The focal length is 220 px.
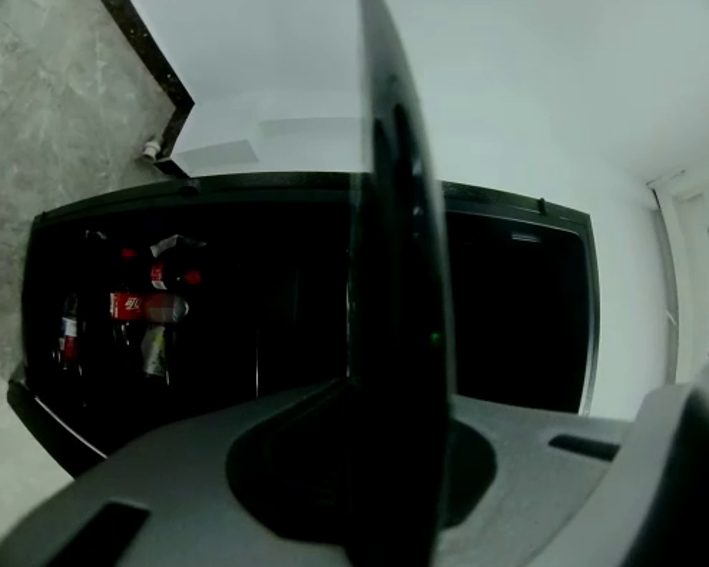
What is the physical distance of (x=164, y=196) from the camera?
188 millimetres

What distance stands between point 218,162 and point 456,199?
2.565ft

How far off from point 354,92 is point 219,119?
0.474 metres

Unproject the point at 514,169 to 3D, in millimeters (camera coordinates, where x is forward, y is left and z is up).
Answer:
(627, -587, 414)

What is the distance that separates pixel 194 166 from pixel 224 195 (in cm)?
68.4

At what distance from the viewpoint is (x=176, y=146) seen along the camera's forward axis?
543mm

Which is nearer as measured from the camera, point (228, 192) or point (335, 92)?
point (228, 192)

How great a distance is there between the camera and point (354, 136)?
0.623 metres

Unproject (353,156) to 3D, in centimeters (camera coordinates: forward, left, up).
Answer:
(62.7, 0.5, 40.3)

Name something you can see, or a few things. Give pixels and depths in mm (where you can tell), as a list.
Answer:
- shelf (520, 314)
- fridge (254, 314): 455 mm

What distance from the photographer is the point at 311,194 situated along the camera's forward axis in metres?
0.191

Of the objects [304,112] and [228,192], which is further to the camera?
[304,112]

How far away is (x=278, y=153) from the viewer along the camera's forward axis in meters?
0.620

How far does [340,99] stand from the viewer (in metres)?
0.598

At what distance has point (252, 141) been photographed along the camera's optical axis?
58.2 cm

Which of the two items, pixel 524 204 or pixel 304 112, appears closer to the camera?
pixel 524 204

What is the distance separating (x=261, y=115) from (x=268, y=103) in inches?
2.16

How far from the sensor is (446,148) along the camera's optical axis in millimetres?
614
